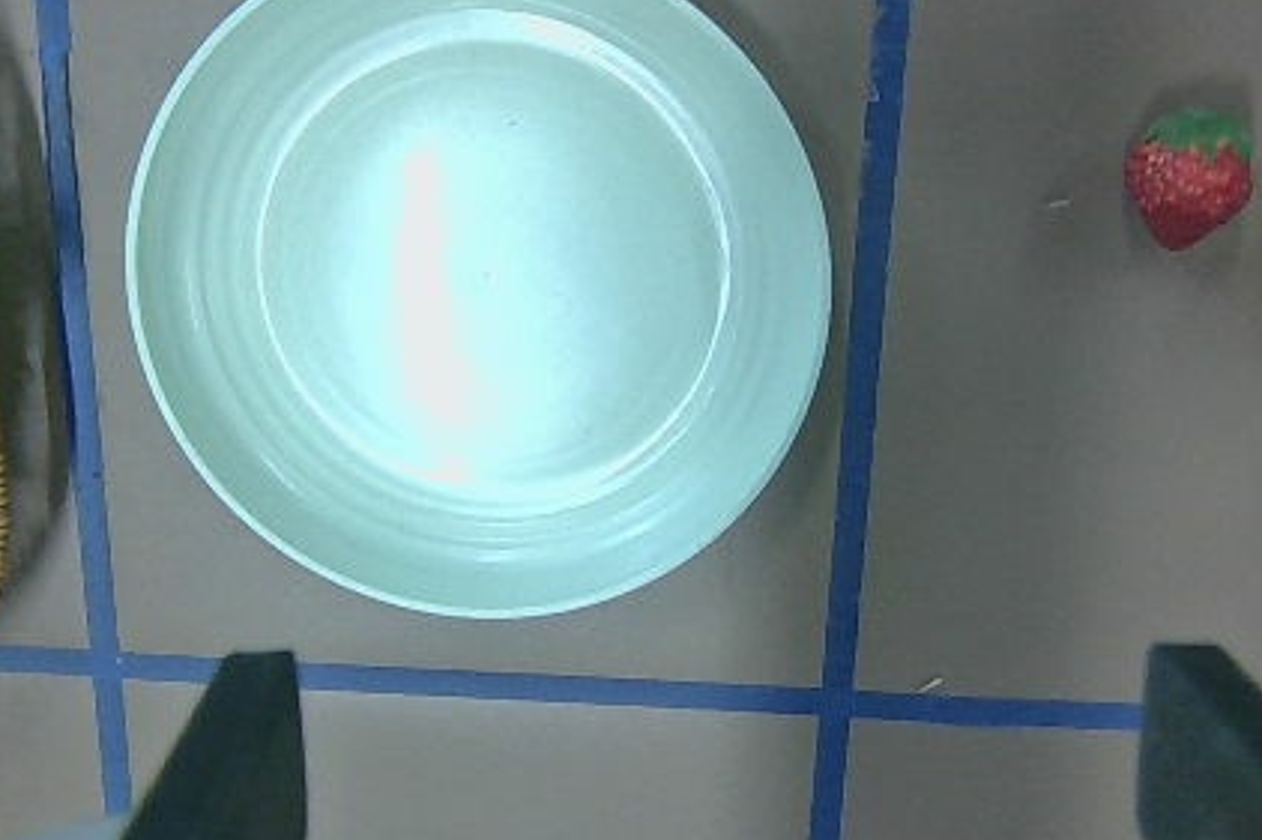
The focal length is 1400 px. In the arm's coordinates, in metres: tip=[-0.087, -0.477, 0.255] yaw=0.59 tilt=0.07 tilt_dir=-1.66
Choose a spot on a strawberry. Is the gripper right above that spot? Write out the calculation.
Strawberry: at (1188, 165)
Going straight down, the gripper lands at: (718, 249)
Offset right in the image ≈ 0.122 m
Offset up in the image ≈ 0.026 m
Image right, in the arm's axes = (cos(yaw), sin(yaw)) = (cos(0.59), sin(0.59)) = (0.831, 0.556)
Image up, in the arm's axes = (-sin(yaw), cos(yaw)) = (-0.556, 0.831)
Move = offset right × image right + offset up × image up = 0.122 × (0.831, 0.556) + 0.026 × (-0.556, 0.831) = (0.087, 0.089) m
Target = tip + move = (-0.087, -0.477) + (0.087, 0.089) = (0.000, -0.388) m
Length of the move = √(0.087² + 0.089²) = 0.124 m
Lined up (within 0.02 m)? 0.124 ≥ 0.02, so no
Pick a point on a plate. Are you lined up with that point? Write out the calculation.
Plate: at (479, 231)
Going straight down, the gripper lands at: (718, 249)
Offset right in the image ≈ -0.069 m
Offset up in the image ≈ 0.005 m
Image right, in the arm's axes = (cos(yaw), sin(yaw)) = (cos(0.59), sin(0.59)) = (0.831, 0.556)
Image up, in the arm's axes = (-sin(yaw), cos(yaw)) = (-0.556, 0.831)
Move = offset right × image right + offset up × image up = -0.069 × (0.831, 0.556) + 0.005 × (-0.556, 0.831) = (-0.060, -0.034) m
Target = tip + move = (-0.087, -0.477) + (-0.060, -0.034) = (-0.147, -0.511) m
Length of the move = √((-0.060)² + (-0.034)²) = 0.069 m
Lined up (within 0.02 m)? 0.069 ≥ 0.02, so no
